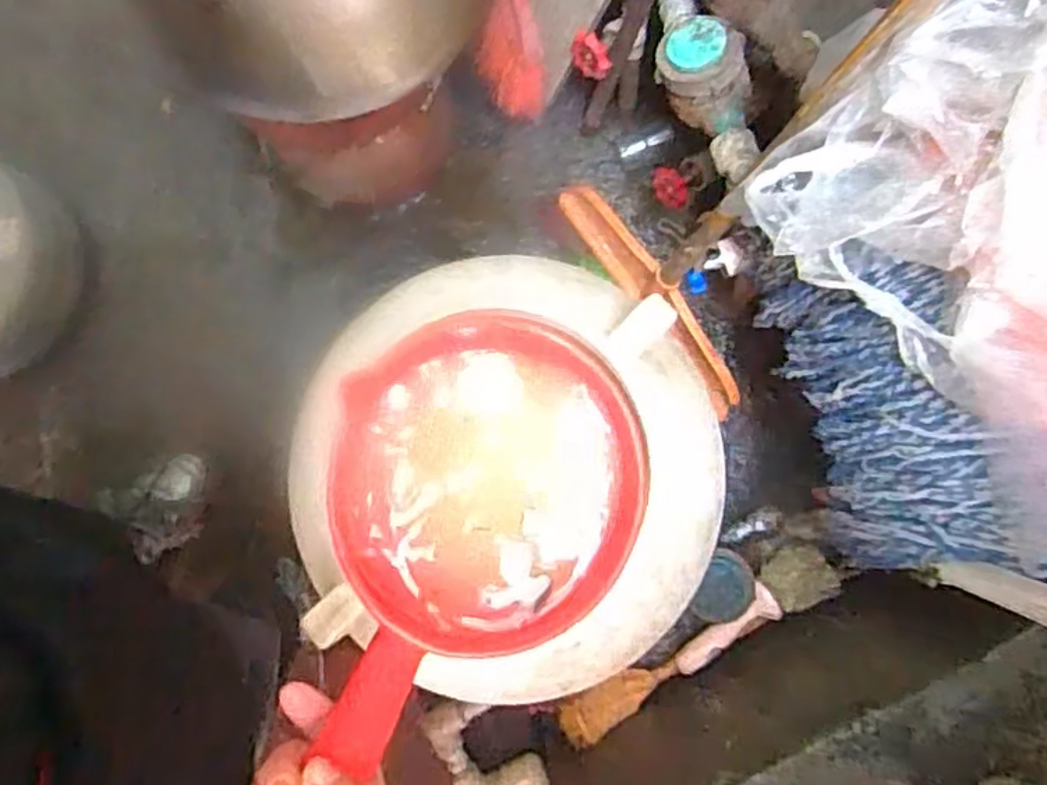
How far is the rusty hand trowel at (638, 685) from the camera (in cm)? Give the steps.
Edge pixels: (562, 732), (777, 601)
True size ≈ 27.3 cm
Apparent size = √((777 - 562)² + (732 - 601)²) = 252 px
Focal length ≈ 810 px
Depth = focal length · true size / apparent size = 810 · 27.3 / 252 = 87.8 cm
